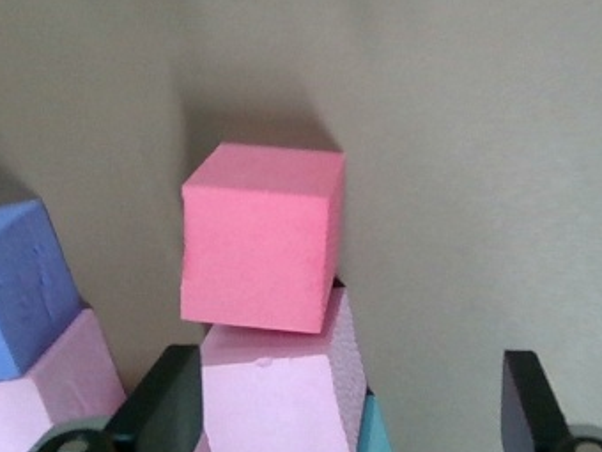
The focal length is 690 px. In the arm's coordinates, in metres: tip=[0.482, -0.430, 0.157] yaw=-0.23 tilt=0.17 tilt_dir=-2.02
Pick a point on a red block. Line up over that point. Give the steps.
Red block: pixel (264, 240)
Where the gripper would land: (385, 182)
Offset right in the image ≈ -0.045 m
Offset up in the image ≈ -0.004 m
Image right, in the arm's axes = (cos(yaw), sin(yaw)) = (cos(-0.23), sin(-0.23)) = (0.974, -0.228)
Image up, in the arm's axes = (-sin(yaw), cos(yaw)) = (0.228, 0.974)
Move = offset right × image right + offset up × image up = -0.045 × (0.974, -0.228) + (-0.004) × (0.228, 0.974) = (-0.045, 0.006) m
Target = tip + move = (0.482, -0.430) + (-0.045, 0.006) = (0.437, -0.424) m
Distance to move = √((-0.045)² + 0.006²) = 0.045 m
Lined up already (within 0.02 m)? 0.045 ≥ 0.02, so no
